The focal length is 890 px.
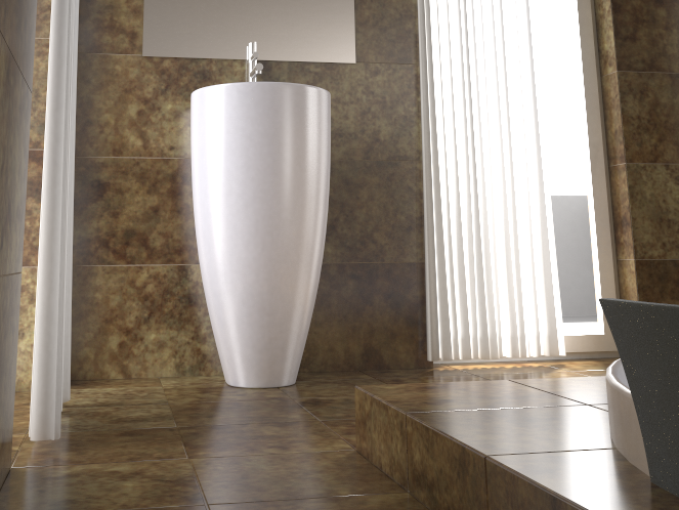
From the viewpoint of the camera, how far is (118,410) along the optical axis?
239 centimetres

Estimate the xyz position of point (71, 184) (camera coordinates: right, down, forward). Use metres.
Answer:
(-0.72, -0.18, 2.37)

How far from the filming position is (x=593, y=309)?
20.5 feet

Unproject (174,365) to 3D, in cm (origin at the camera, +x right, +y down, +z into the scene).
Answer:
(-54, 35, 302)

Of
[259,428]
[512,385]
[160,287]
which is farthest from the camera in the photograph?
[160,287]

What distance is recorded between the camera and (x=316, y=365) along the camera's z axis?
3133 mm

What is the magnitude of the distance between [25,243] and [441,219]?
1403 millimetres

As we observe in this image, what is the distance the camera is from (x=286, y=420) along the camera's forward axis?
2.25 meters

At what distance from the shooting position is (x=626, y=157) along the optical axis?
343cm

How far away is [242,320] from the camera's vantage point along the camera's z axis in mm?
2712

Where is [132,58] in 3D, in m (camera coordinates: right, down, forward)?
(-0.72, -0.67, 2.98)

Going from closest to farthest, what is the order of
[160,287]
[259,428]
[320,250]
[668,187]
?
1. [259,428]
2. [320,250]
3. [160,287]
4. [668,187]

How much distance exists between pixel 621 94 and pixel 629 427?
2.46m

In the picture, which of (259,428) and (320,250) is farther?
(320,250)

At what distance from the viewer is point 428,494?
1.50m

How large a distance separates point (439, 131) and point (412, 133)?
0.33ft

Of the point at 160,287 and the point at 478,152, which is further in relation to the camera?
the point at 478,152

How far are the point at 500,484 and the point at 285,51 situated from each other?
7.07ft

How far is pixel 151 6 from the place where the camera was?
298 cm

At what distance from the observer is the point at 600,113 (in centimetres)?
354

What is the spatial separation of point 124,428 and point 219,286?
2.19 feet

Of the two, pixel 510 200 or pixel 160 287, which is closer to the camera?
pixel 160 287

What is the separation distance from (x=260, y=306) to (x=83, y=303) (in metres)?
0.65
